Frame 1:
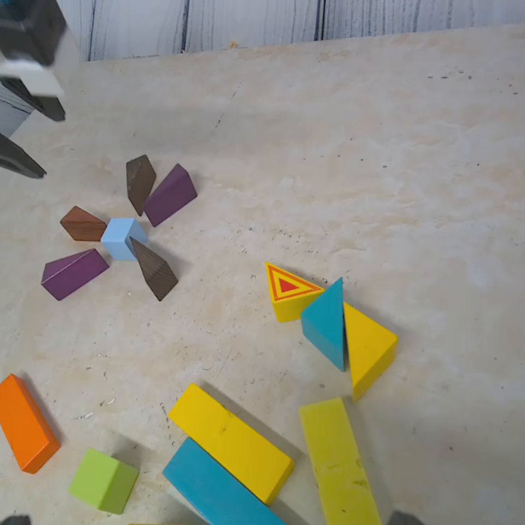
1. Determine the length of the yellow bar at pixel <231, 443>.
The span of the yellow bar at pixel <231, 443> along its longest direction is 88 millimetres.
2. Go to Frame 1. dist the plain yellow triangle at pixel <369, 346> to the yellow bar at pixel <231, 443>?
The segment joining the plain yellow triangle at pixel <369, 346> and the yellow bar at pixel <231, 443> has a length of 106 millimetres.
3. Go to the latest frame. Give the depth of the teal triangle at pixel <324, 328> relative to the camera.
The depth of the teal triangle at pixel <324, 328> is 246 millimetres.
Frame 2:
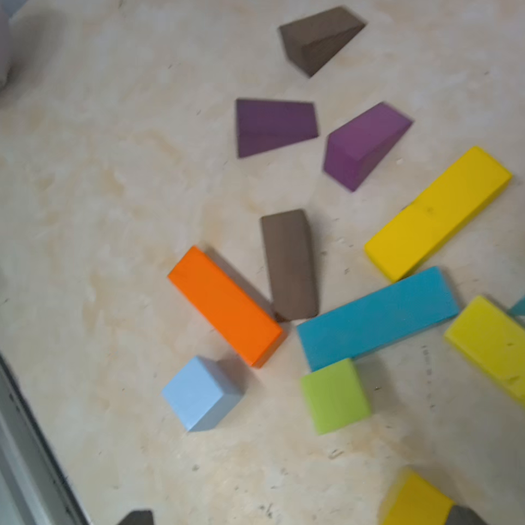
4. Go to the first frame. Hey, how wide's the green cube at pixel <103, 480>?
The breadth of the green cube at pixel <103, 480> is about 39 millimetres.
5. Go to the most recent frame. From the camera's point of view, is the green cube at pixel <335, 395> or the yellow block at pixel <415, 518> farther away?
Of the yellow block at pixel <415, 518> and the green cube at pixel <335, 395>, the more remote from the camera is the green cube.
